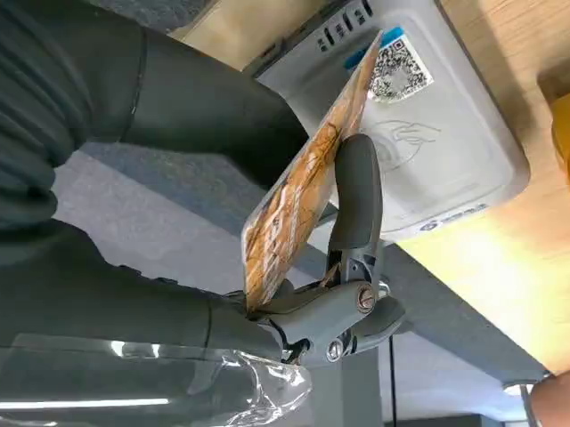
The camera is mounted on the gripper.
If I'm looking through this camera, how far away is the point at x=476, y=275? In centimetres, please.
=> 29.0 centimetres
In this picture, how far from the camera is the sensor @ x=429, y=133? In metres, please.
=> 0.148 metres
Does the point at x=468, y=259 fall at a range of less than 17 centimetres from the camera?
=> no
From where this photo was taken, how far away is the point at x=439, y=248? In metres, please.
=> 0.263 metres
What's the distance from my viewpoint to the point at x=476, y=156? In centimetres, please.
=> 15.4 centimetres
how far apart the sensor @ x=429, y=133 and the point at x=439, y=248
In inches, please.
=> 5.5 inches
